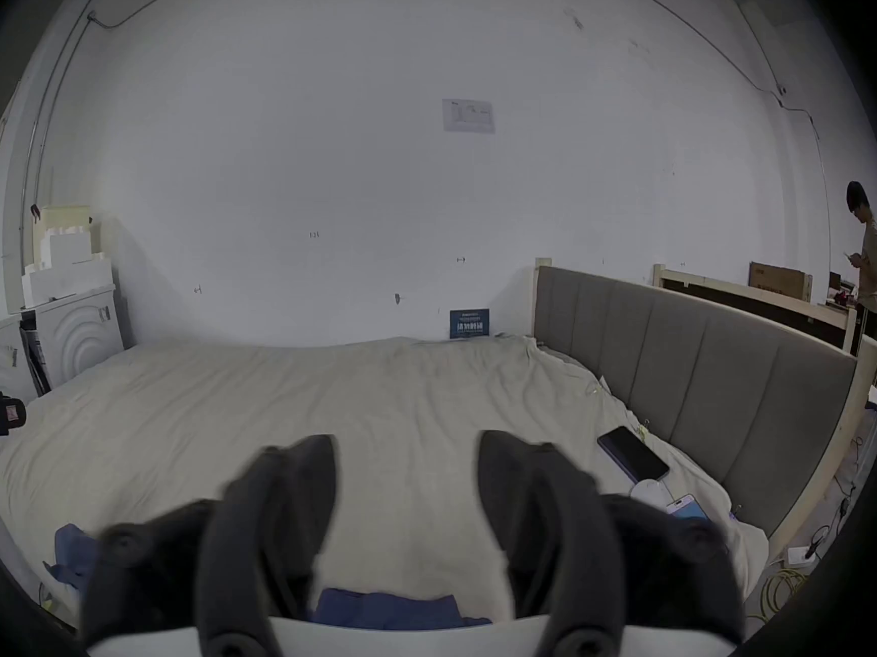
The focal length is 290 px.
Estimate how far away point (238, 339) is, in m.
1.21
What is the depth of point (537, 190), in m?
1.12
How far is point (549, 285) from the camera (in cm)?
100.1
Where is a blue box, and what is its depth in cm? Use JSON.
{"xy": [465, 322], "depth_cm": 124.0}
